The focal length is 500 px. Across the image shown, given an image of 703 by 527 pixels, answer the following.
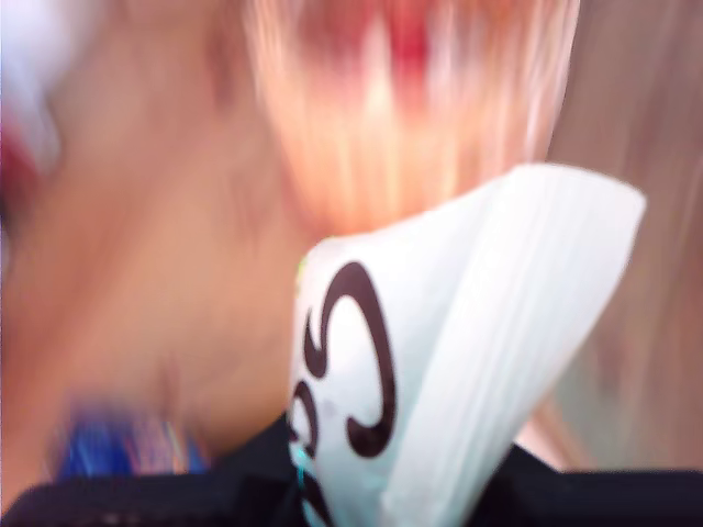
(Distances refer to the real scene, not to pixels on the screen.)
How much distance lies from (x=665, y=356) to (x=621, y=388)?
36mm

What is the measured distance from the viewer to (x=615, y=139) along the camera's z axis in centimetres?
40.1

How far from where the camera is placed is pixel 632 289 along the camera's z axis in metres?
0.341

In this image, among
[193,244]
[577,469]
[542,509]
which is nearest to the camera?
[542,509]

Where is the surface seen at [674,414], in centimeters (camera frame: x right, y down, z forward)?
(18.7, 8.6, 29.5)

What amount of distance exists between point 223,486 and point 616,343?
1.065ft

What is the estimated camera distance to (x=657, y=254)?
1.148 feet

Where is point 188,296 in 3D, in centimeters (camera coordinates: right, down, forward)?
(-13.3, 2.1, 38.9)

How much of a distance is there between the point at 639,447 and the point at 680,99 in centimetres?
27.6

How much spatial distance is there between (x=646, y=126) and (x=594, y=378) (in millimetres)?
215

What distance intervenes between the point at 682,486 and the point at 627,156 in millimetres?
400

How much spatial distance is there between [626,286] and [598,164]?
110 mm

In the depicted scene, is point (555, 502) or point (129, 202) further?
point (129, 202)

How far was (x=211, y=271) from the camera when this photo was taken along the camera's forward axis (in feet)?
1.281

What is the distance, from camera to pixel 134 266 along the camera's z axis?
0.401 metres

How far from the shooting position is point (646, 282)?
34.1cm

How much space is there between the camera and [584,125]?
1.346 ft

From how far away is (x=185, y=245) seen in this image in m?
0.398

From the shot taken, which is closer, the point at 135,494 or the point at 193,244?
the point at 135,494

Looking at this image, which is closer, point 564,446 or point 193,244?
point 564,446

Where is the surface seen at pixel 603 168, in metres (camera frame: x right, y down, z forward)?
(0.193, -0.080, 0.395)

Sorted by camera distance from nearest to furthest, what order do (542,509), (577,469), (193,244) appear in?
(542,509)
(577,469)
(193,244)

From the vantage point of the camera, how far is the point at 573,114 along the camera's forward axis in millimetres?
413
